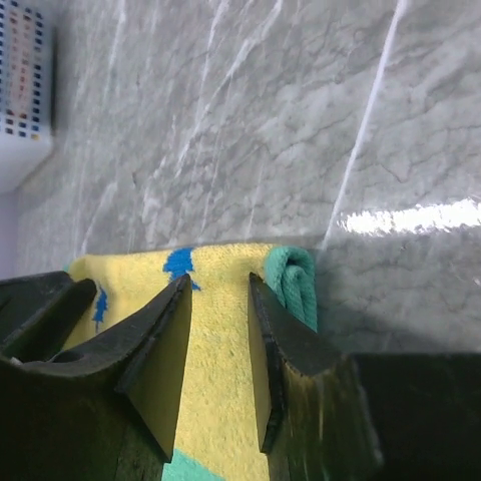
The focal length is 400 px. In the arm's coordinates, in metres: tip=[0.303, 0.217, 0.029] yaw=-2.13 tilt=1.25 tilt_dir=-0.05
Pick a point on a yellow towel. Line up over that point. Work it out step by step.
Yellow towel: at (216, 433)
Going straight down, the gripper lands at: (237, 287)
Gap right in the image: about -0.017 m
Gap up in the image: about -0.060 m
Image right, in the arm's axes = (cos(yaw), sin(yaw)) = (cos(-2.13), sin(-2.13)) = (-0.531, -0.848)
Image up, in the arm's axes = (-sin(yaw), cos(yaw)) = (0.848, -0.531)
Move = gap right * image right + gap up * image up = -0.017 * (-0.531, -0.848) + (-0.060) * (0.848, -0.531) = (-0.042, 0.046) m
Goal = tip + move = (0.303, 0.217) + (-0.042, 0.046) = (0.261, 0.263) m
Distance to move = sqrt((-0.042)^2 + 0.046^2) = 0.062 m
Lined up before moving (within 0.02 m)? 0.062 >= 0.02, so no
